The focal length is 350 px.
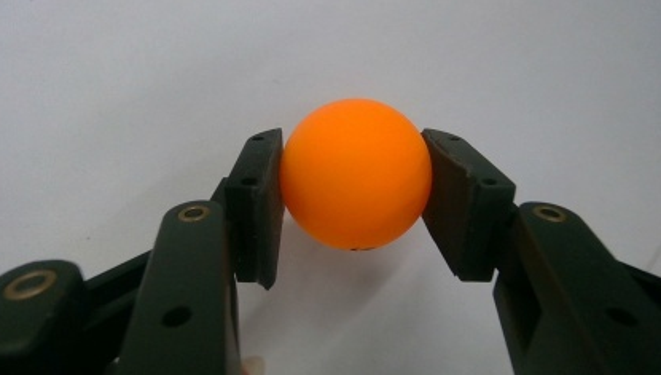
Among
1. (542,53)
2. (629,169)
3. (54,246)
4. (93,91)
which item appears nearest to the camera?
(54,246)

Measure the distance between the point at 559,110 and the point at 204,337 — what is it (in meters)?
0.185

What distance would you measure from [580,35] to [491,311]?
0.168 meters

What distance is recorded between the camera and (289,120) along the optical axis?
14.4 centimetres

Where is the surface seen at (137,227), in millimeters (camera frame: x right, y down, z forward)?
(-66, 14, 119)

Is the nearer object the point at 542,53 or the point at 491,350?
the point at 491,350

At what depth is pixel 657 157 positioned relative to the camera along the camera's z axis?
6.47 inches

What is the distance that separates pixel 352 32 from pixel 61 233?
0.480 ft

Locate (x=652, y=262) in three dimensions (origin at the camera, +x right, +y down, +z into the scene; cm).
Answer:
(13.2, 3.1, 14.1)

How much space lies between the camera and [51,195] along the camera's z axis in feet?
0.391

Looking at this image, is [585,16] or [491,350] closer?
[491,350]

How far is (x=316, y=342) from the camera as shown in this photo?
11.2 centimetres

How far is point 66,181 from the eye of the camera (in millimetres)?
122

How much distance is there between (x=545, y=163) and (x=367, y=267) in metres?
0.096

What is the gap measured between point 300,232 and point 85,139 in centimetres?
8.8

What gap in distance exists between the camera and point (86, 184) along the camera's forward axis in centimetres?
12.2

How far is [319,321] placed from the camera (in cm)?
11.4

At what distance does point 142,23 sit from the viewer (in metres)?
0.154

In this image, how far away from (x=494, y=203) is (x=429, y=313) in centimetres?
5.8

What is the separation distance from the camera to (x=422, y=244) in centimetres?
13.0

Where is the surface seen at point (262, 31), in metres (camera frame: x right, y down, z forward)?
(-0.032, -0.073, 0.161)

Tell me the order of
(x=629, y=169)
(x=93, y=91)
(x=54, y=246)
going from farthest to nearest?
1. (x=629, y=169)
2. (x=93, y=91)
3. (x=54, y=246)

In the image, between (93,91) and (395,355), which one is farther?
(93,91)
